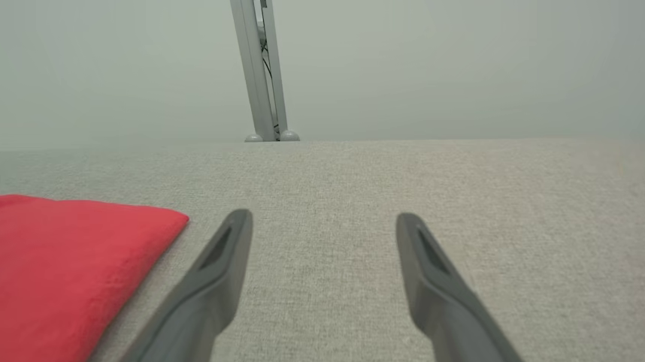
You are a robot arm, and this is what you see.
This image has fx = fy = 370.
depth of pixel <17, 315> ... 18.0 centimetres
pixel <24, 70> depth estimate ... 73.9 centimetres
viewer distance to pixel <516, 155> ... 36.6 centimetres
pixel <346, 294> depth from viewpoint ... 21.4 centimetres
